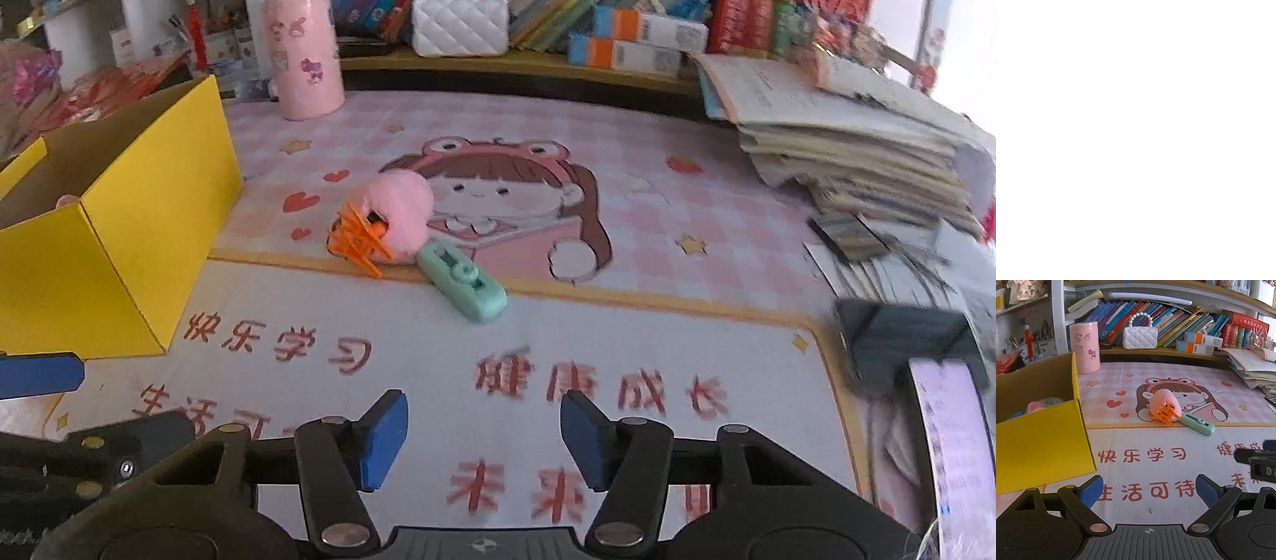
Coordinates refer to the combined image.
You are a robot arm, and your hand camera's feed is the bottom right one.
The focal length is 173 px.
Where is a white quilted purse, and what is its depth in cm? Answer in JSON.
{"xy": [1140, 337], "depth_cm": 53.9}
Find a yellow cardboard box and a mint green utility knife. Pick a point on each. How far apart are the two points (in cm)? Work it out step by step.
Yellow cardboard box: at (1027, 442), depth ≈ 15.3 cm
Mint green utility knife: at (1198, 424), depth ≈ 30.5 cm
Gap across the image ≈ 22.3 cm
Depth gap = 30.5 - 15.3 = 15.2 cm
Distance = √(gap across the image² + depth gap²) = √(22.3² + 15.2²) = 27.0 cm
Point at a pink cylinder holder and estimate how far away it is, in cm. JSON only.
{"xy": [1085, 346], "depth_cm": 42.8}
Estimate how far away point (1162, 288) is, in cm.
49.0
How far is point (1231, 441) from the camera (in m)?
0.30
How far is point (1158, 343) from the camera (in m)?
0.60
